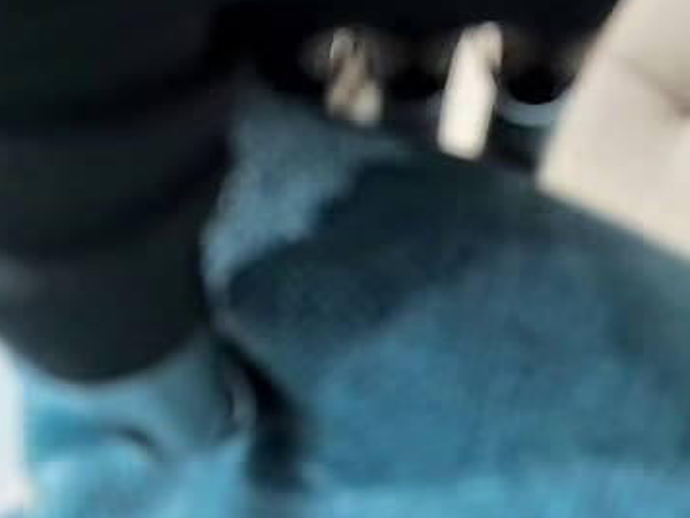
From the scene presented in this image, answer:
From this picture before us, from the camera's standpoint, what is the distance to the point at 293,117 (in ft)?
0.335

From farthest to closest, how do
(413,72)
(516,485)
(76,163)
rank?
1. (413,72)
2. (516,485)
3. (76,163)

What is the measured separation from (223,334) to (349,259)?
22 mm

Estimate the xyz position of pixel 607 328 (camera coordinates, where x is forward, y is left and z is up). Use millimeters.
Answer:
(84, -37, -10)

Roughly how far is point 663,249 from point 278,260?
6.0 cm

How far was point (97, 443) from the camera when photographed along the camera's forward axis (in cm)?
9.1

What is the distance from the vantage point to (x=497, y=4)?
3.06 inches

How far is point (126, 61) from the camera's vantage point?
2.00 inches

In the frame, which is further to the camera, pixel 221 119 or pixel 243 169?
pixel 243 169

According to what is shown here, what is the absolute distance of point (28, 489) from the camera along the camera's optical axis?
0.090 m

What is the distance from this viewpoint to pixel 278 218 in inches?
3.83

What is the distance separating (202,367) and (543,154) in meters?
0.079

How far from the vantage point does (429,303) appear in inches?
3.52

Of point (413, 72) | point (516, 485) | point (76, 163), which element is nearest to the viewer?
point (76, 163)

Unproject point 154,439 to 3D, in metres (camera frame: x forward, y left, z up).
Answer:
(0.086, 0.027, -0.026)

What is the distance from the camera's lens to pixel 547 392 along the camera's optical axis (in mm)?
82

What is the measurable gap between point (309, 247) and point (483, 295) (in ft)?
0.090

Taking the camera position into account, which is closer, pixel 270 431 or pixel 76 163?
pixel 76 163

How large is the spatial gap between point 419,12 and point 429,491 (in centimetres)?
6.1

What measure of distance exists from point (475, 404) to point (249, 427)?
0.110 ft

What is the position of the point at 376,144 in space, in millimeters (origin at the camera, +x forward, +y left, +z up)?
(101, -5, 18)

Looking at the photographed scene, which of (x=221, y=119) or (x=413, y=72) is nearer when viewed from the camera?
(x=221, y=119)

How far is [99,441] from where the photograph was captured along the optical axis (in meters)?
0.091
